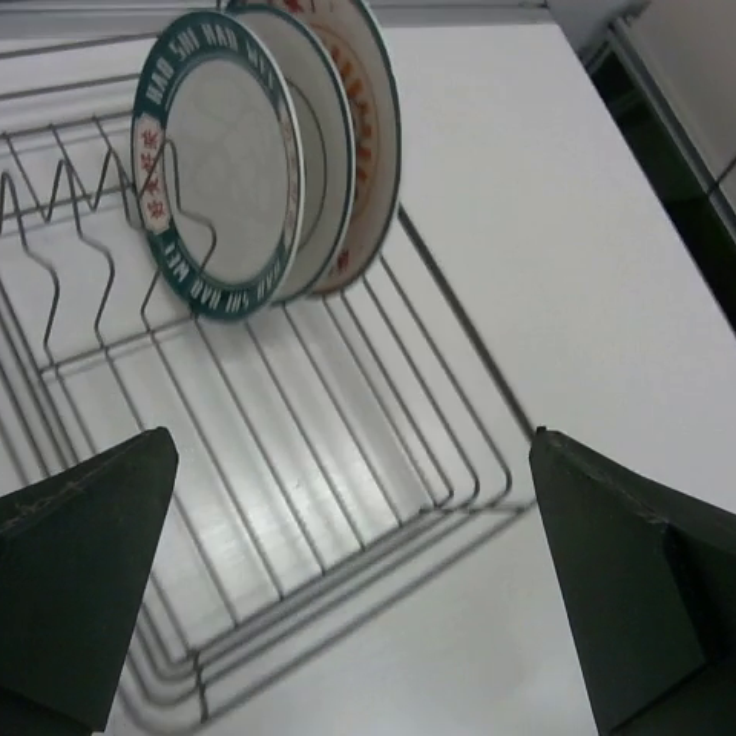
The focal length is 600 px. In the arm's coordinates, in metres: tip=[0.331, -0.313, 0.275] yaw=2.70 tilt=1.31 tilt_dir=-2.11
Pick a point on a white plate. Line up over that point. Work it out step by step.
White plate: pixel (220, 203)
Going straight down, the gripper lands at: (223, 560)
Gap right in the picture ≈ -0.030 m
Gap up in the picture ≈ 0.215 m
Picture right, in the arm's axes = (cos(yaw), sin(yaw)) = (cos(2.70), sin(2.70)) = (-0.904, 0.427)
Picture up, in the arm's axes = (-sin(yaw), cos(yaw)) = (-0.427, -0.904)
Move = gap right * picture right + gap up * picture up = -0.030 * (-0.904, 0.427) + 0.215 * (-0.427, -0.904) = (-0.065, -0.207) m
Goal = tip + move = (0.331, -0.313) + (-0.065, -0.207) = (0.266, -0.520) m
Length of the move = sqrt((-0.065)^2 + (-0.207)^2) = 0.217 m
Lined up before moving (within 0.02 m)? 0.217 >= 0.02, so no
